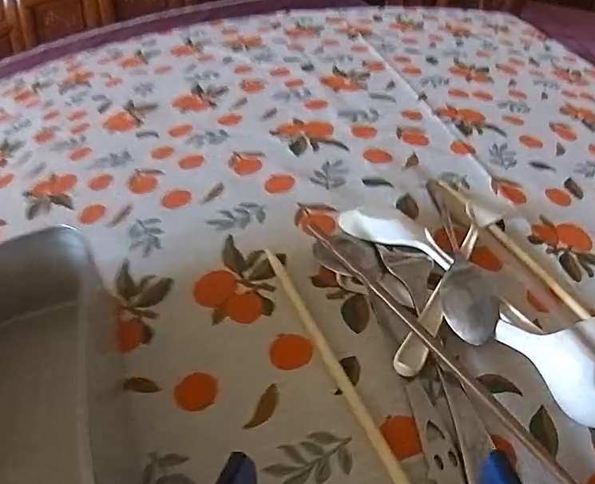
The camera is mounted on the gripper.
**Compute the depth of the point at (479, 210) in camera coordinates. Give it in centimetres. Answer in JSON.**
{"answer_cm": 26.8}

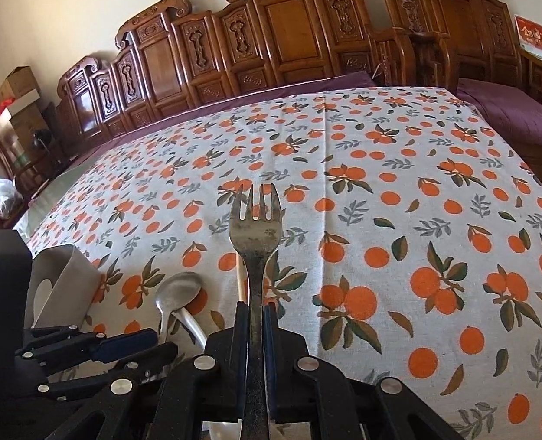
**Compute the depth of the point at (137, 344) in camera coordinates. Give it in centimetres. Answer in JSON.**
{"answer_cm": 17.1}

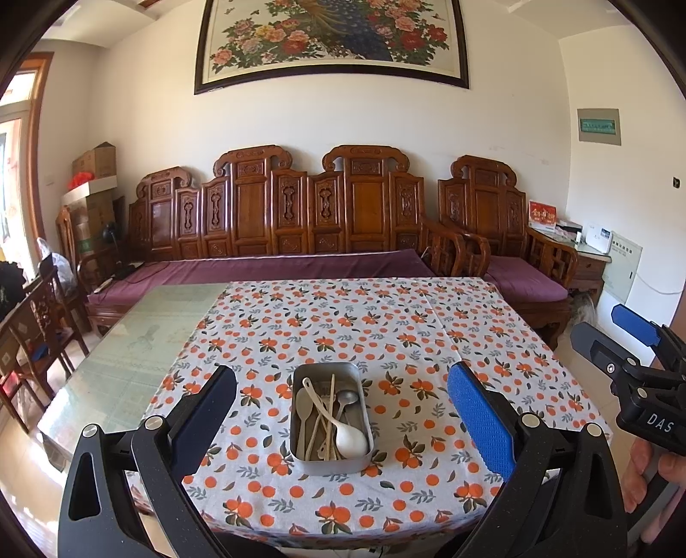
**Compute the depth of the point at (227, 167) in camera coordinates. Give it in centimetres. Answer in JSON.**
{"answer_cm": 141.4}

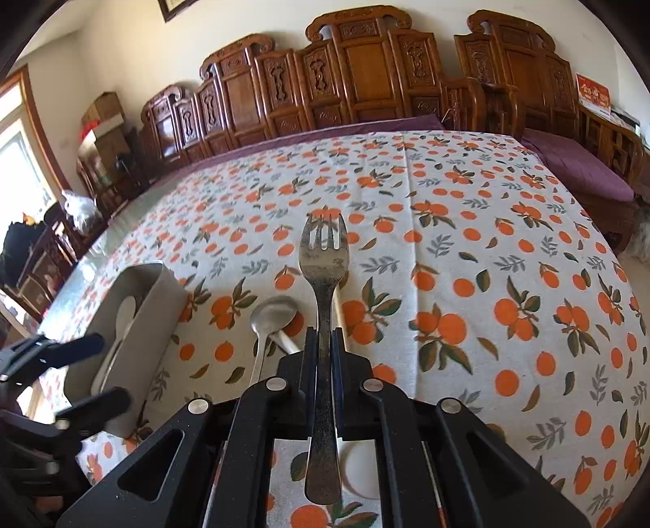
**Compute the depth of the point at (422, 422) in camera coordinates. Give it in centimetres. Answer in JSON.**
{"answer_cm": 6.6}

